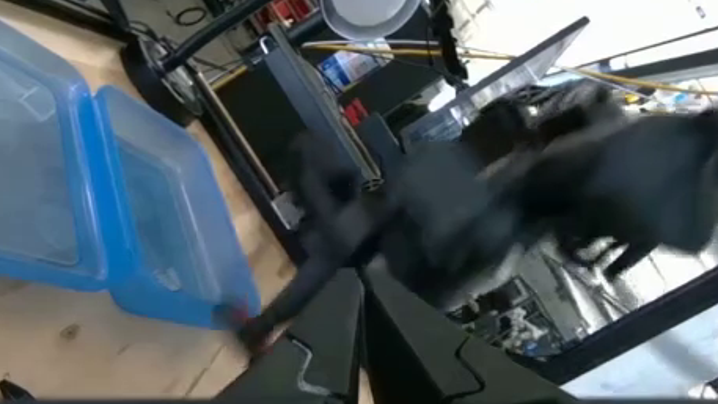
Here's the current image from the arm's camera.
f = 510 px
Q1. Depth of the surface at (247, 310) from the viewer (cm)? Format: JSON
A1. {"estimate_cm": 39.4}

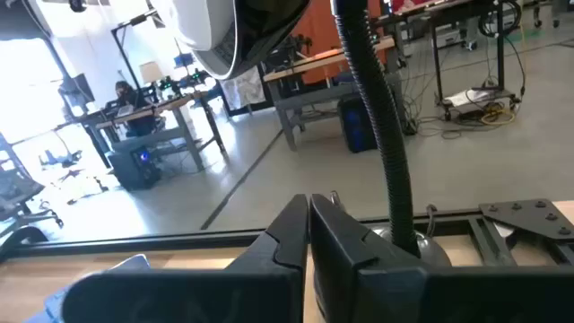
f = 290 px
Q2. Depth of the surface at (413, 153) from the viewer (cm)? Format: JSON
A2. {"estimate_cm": 239.6}

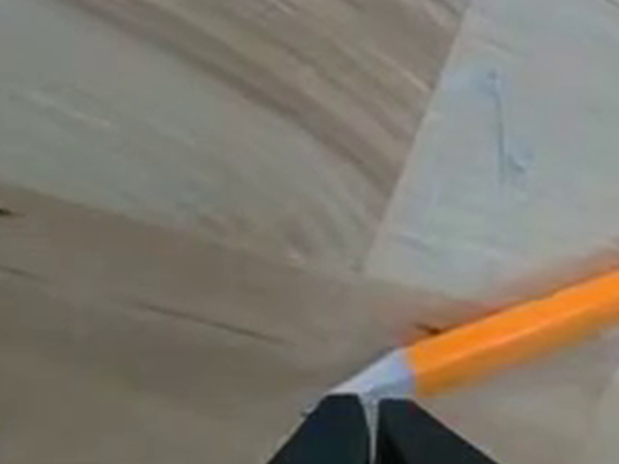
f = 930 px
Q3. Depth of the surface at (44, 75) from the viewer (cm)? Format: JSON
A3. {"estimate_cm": 9.5}

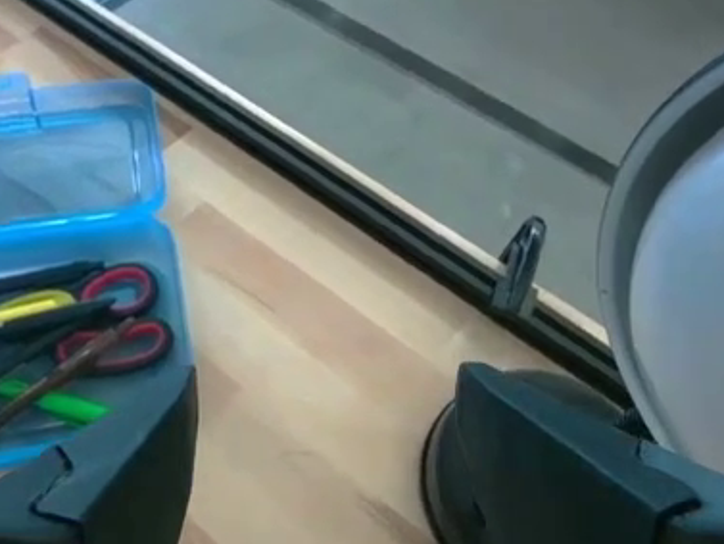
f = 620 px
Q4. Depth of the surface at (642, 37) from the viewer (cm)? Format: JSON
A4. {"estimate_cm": 208.3}

